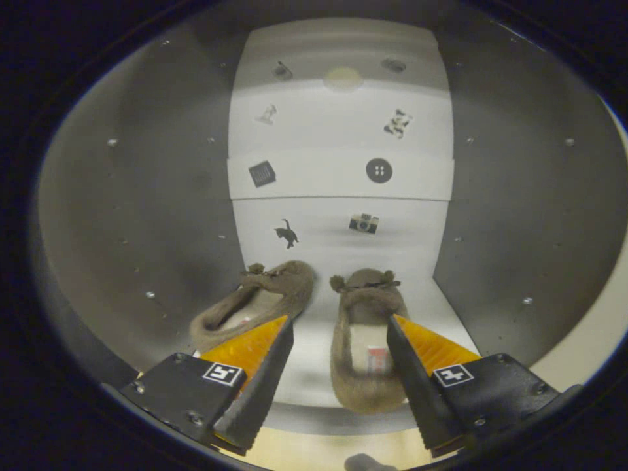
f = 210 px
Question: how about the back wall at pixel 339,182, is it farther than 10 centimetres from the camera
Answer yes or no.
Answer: yes

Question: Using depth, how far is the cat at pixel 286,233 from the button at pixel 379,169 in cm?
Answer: approx. 17.3 centimetres

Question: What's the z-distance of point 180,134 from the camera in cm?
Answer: approx. 18.4 centimetres

